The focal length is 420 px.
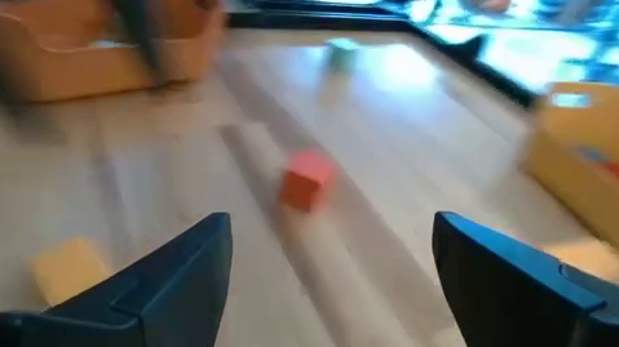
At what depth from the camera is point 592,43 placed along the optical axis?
11.429ft

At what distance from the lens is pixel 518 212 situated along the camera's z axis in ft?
1.205

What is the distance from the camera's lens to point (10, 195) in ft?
0.843

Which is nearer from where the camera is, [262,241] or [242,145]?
[262,241]

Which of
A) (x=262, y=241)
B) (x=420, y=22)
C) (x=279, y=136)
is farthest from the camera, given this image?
(x=420, y=22)

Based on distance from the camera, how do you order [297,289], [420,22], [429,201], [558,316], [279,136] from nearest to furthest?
1. [558,316]
2. [297,289]
3. [429,201]
4. [279,136]
5. [420,22]

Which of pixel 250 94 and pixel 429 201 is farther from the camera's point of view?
pixel 250 94

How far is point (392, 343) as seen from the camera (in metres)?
0.240

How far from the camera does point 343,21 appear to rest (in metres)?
0.642

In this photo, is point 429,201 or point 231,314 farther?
point 429,201

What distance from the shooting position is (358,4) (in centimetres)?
70.4

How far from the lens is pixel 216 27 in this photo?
1.291 ft

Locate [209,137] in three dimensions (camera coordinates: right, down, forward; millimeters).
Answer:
(-84, -31, 352)

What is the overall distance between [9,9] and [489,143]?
491 mm

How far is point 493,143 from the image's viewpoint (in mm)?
457

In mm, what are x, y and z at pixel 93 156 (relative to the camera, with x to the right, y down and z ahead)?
(-158, -12, 301)

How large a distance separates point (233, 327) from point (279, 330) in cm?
2.5

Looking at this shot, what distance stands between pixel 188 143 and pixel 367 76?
0.272 m

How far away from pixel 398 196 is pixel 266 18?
35.1 cm

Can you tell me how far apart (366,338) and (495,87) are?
47.2cm

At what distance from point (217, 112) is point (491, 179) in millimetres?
264

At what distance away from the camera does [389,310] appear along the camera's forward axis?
25.6 cm

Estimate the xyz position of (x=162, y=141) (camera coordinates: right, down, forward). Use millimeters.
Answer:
(-119, -26, 334)
